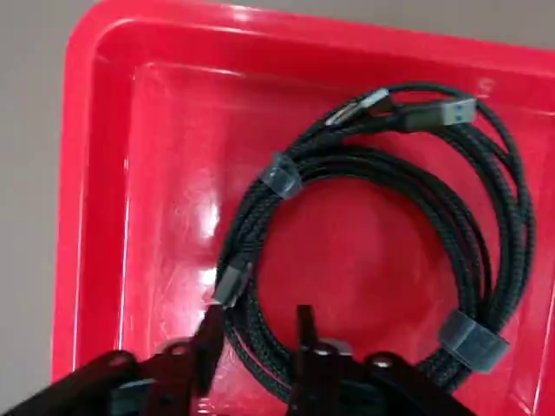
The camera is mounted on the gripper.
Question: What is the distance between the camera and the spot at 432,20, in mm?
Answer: 203 mm

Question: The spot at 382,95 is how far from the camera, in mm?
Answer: 167 mm

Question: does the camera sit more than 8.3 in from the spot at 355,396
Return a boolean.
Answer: false

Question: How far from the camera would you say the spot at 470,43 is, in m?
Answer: 0.168 m

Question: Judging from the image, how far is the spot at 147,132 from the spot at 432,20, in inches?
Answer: 7.3 in

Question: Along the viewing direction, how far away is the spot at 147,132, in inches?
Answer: 7.8 in

